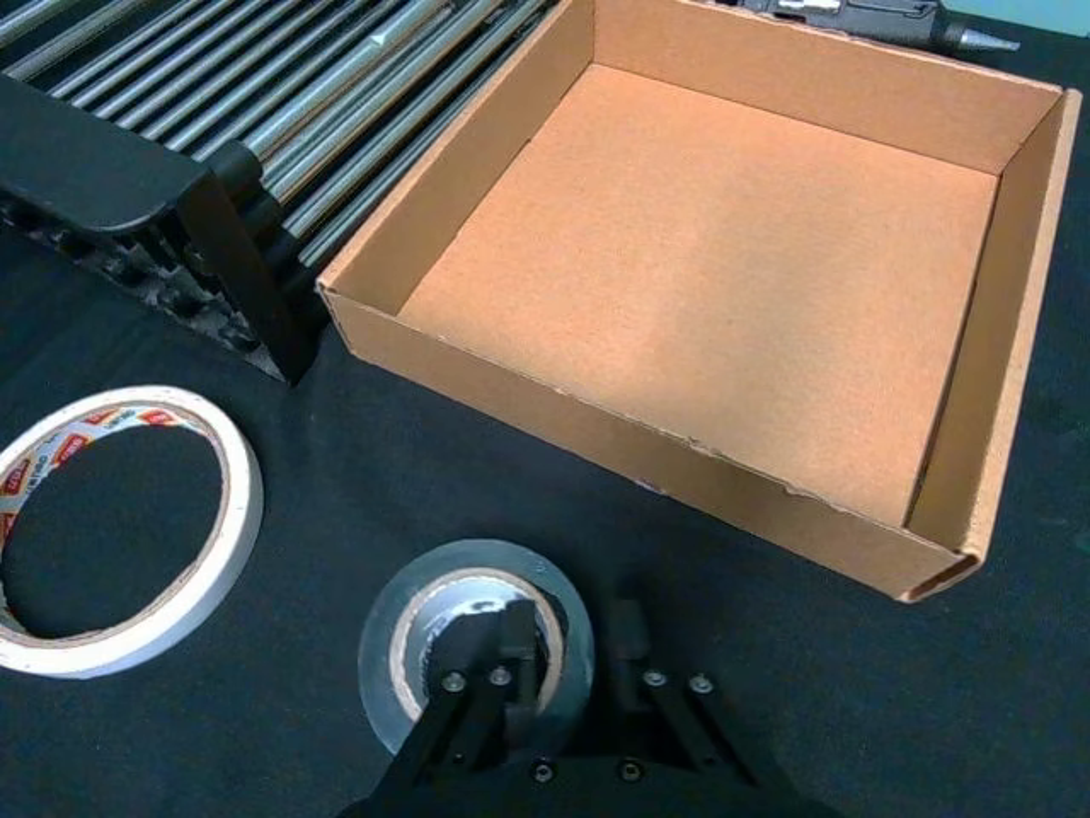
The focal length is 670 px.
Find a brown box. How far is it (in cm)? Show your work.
Pixel: (648, 452)
Opposite edges: (390, 195), (1029, 356)
Span in pixels = sqrt((1029 - 390)**2 + (356 - 195)**2) = 659 px
Physical span ~ 20.2 cm
Depth = focal length * physical span / span in pixels = 670 * 20.2 / 659 = 20.5 cm
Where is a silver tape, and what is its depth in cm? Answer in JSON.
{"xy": [397, 624], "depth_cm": 18.3}
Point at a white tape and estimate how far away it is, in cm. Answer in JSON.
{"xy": [240, 510], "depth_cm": 20.4}
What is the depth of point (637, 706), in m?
0.15
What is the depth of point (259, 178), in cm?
18.9
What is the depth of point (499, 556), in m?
0.19
